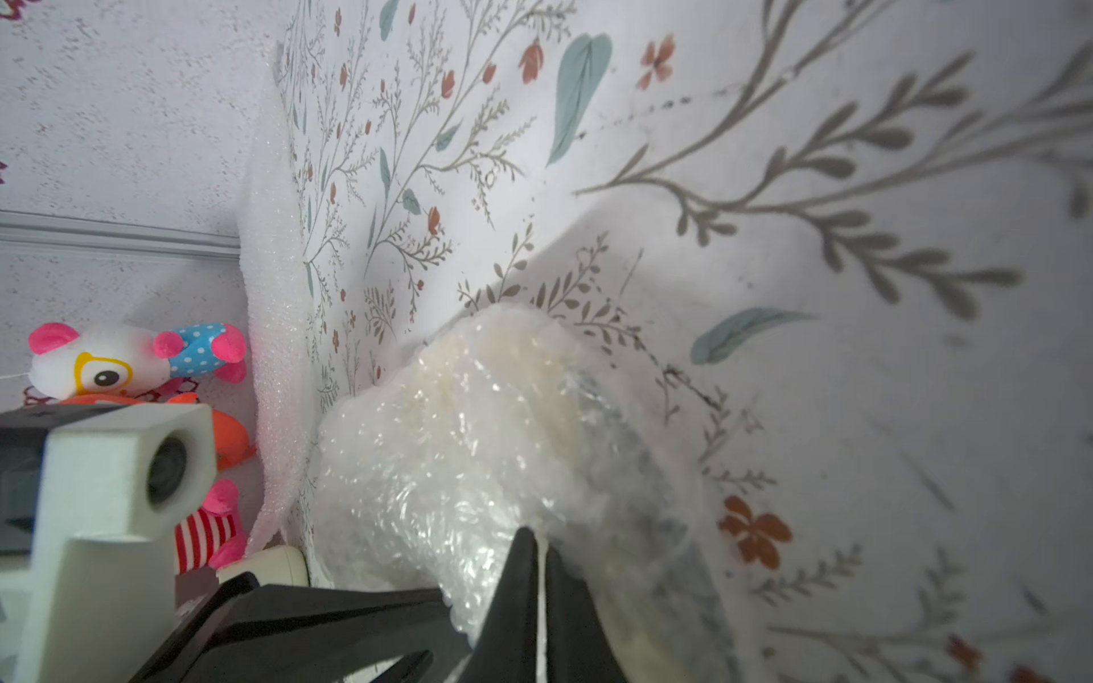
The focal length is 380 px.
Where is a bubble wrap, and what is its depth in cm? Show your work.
Location: (271, 262)
Edge pixels: (270, 69), (283, 521)
Apparent span = sqrt((283 - 270)^2 + (521 - 69)^2) = 452 px
Physical span ≈ 47.8 cm
Distance = focal length * physical span / apparent span = 380 * 47.8 / 452 = 40.2 cm
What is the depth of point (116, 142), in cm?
47.8
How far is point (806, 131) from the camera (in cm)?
7.2
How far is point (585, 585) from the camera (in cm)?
7.4
